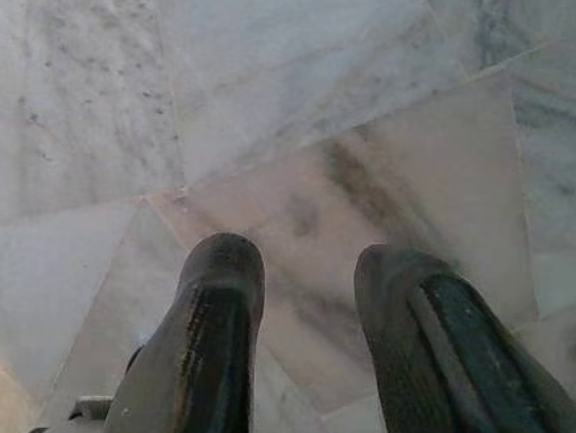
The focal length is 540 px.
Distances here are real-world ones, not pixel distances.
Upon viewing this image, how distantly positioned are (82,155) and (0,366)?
0.892ft

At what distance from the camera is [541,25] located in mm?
750

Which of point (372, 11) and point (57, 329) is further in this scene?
point (372, 11)

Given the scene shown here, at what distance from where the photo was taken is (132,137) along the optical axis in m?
0.65

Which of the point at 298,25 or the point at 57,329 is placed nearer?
the point at 57,329

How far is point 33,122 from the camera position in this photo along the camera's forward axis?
2.088 feet

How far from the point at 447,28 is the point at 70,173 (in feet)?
1.72

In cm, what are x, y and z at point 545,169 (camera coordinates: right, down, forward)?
(33.4, -6.0, 72.9)

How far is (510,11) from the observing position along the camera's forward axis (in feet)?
2.44

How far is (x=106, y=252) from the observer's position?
0.63 m

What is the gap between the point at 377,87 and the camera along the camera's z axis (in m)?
0.70

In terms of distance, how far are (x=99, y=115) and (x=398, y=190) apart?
39.0cm

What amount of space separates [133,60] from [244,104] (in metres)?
0.15

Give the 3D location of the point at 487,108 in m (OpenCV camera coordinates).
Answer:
(0.258, -0.139, 0.725)

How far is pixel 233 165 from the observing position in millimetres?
666

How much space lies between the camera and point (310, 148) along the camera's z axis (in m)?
0.68

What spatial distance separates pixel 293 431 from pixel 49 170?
43.8cm

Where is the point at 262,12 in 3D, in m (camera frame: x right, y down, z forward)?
(-0.034, -0.262, 0.693)

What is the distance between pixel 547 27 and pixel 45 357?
0.78 m

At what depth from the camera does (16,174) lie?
24.64 inches
